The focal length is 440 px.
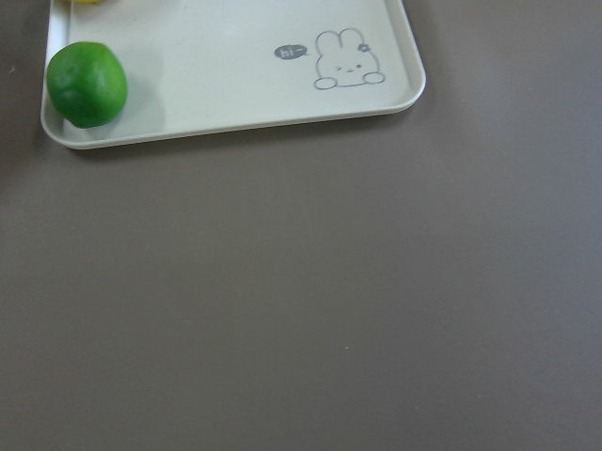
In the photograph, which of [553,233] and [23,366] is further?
[553,233]

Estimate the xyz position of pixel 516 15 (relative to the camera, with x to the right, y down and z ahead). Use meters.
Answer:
(0.198, -0.196, 0.401)

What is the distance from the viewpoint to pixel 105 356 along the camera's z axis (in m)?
0.290

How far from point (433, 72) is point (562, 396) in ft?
0.875

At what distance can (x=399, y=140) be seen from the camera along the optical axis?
351 mm

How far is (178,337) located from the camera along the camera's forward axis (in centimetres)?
29.5

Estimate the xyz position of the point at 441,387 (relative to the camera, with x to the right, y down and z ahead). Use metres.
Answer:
(0.091, 0.103, 0.283)

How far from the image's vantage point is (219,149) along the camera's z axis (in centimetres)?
34.7

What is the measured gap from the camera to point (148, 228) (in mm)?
323

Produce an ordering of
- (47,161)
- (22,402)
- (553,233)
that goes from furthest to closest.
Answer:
1. (47,161)
2. (553,233)
3. (22,402)

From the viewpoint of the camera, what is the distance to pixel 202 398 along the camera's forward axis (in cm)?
28.1

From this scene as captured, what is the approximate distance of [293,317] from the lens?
0.300 meters

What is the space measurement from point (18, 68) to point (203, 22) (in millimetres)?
165

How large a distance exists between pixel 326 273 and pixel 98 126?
0.687 feet

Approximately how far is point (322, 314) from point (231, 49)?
0.241 metres

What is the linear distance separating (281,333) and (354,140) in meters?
0.162

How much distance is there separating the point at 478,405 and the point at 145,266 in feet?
0.797

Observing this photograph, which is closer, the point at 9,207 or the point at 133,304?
the point at 133,304

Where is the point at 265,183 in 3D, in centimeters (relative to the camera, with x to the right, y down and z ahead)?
(-2.7, -3.4, 33.7)

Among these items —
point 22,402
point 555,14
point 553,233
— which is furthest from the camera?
point 555,14

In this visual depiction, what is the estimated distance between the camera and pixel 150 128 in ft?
1.152

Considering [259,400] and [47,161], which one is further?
[47,161]

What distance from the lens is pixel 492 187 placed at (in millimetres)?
336
